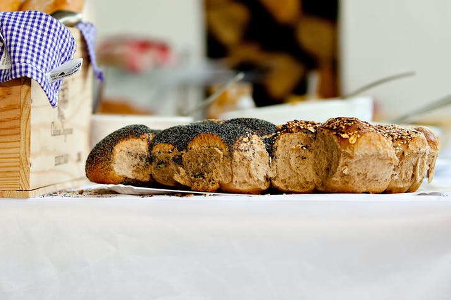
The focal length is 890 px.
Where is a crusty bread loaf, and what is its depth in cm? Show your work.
Position in the image: (268, 156)
Endpoints: (89, 156), (434, 156)
Apparent span = 434 - 89 = 345 px
Actual span ≈ 33.4 cm
Distance = focal length · actual span / apparent span = 890 · 33.4 / 345 = 86.2 cm
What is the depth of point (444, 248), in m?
0.76
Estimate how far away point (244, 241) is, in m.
0.79
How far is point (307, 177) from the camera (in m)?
0.86
